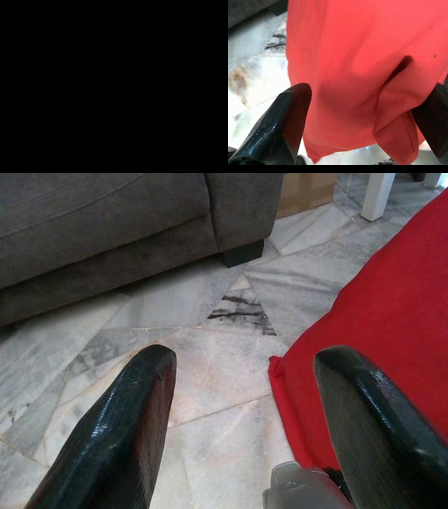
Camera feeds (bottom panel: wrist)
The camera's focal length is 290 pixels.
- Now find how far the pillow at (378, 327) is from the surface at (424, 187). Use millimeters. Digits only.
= 873
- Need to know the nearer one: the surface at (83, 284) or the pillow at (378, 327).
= pillow at (378, 327)
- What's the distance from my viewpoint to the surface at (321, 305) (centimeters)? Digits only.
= 74.9
